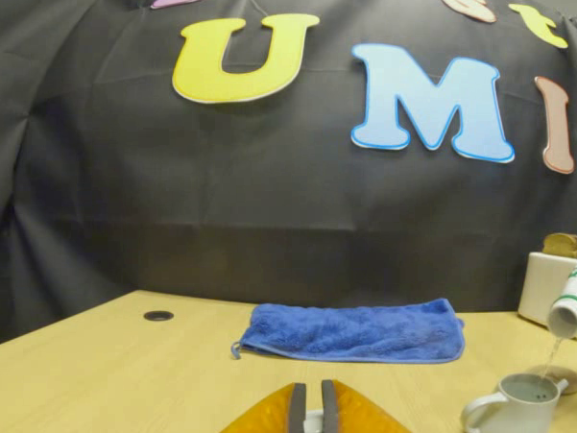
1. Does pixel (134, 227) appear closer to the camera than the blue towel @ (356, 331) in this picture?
no
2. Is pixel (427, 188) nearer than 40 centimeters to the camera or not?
no
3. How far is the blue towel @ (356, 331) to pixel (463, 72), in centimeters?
71.9 centimeters
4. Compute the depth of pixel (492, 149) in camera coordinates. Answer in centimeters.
56.7 centimeters
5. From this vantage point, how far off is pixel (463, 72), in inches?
23.1 inches
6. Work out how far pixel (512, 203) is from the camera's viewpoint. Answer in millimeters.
568 millimeters
